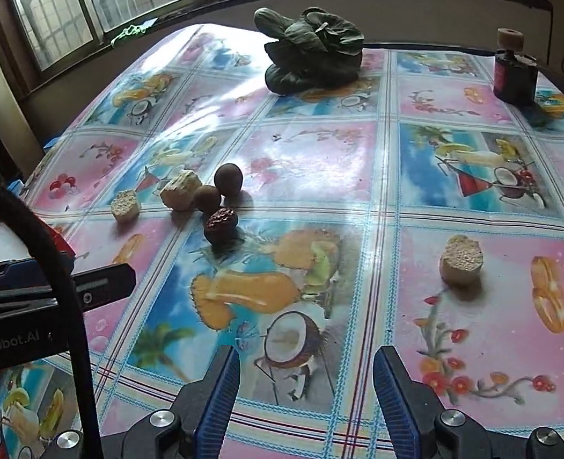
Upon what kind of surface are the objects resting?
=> A table with a colourful patterned covering
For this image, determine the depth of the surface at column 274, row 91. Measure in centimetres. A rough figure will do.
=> 42
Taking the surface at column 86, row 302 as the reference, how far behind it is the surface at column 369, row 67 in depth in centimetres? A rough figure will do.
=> 31
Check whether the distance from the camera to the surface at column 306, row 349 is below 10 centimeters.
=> no
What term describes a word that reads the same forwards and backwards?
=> A palindrome
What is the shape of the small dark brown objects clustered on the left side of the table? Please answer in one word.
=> Round
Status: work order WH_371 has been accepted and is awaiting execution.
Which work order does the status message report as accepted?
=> The accepted work order is WH_371.
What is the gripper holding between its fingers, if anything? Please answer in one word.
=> Nothing
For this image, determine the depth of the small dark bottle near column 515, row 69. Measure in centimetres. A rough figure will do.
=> 28
